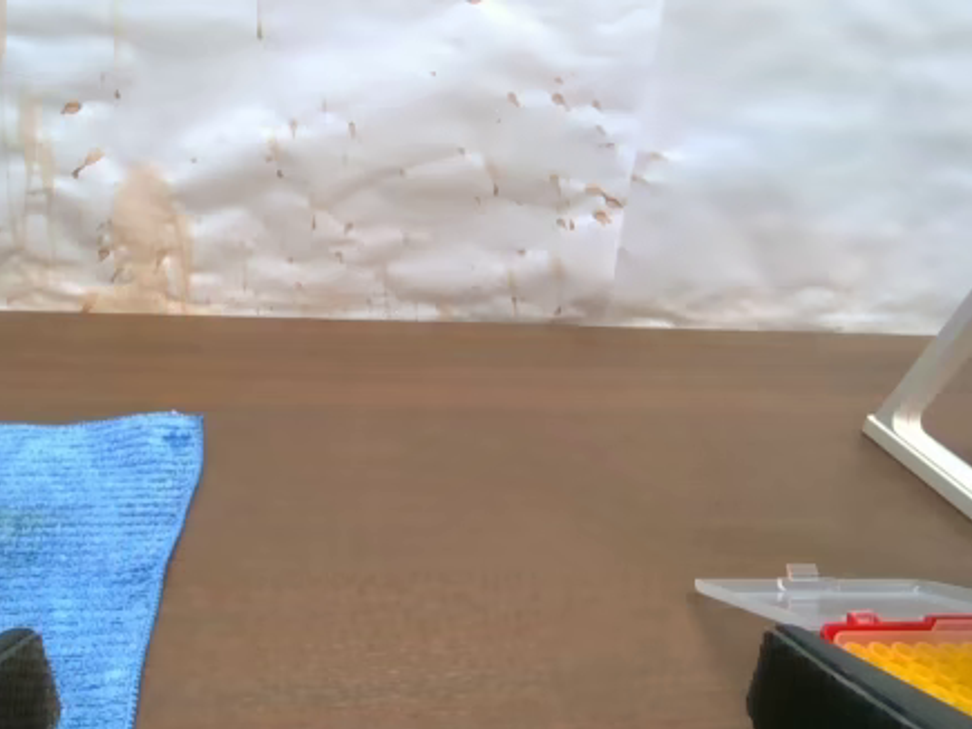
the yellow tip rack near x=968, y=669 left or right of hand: right
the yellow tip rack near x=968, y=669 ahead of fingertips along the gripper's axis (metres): 0.15
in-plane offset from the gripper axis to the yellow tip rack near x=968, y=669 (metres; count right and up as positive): [0.22, -0.15]
